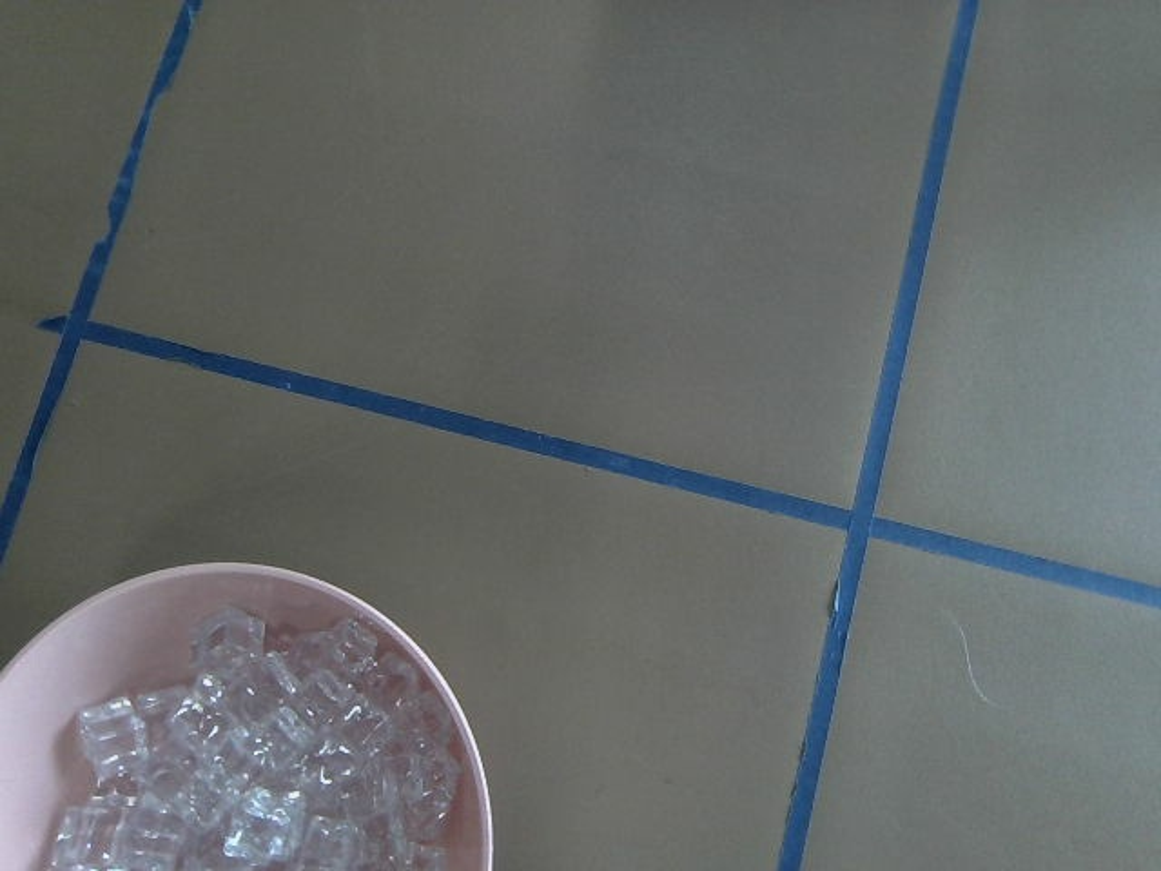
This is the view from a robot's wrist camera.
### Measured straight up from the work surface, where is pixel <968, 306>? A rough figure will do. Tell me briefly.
It's 0 mm up.

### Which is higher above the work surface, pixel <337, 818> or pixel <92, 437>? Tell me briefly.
It's pixel <337, 818>.

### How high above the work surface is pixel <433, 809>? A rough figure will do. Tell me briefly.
It's 39 mm up.

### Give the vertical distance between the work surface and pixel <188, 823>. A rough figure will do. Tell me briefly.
It's 44 mm up.

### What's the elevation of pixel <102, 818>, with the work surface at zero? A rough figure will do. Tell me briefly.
It's 44 mm up.

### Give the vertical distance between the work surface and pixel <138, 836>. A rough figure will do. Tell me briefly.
Its height is 43 mm.

